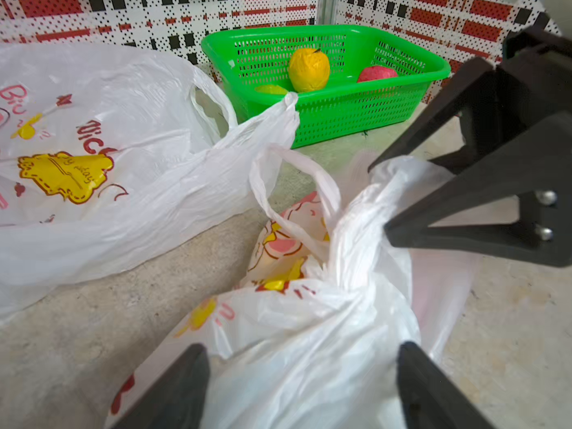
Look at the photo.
Could you estimate how far the flat printed bag located at (74,87) is from the camera, in cm?
31.9
how far away is the point at (461,71) from the camera in this shot
Give it in cm.
13.7
Depth estimate for the point at (393,58), please. Give it in cm.
52.8
Depth check: is the point at (35,379) in front of the point at (83,180) from the camera's point of view?
yes
Can you measure the flat printed bag located at (74,87) to the point at (35,379), in cm?
27.4
Which one is more in the foreground, the point at (20,273) or the point at (123,116)?
point at (20,273)
I want to know how far the point at (555,155) is from the camera. Give it in cm.
8.2
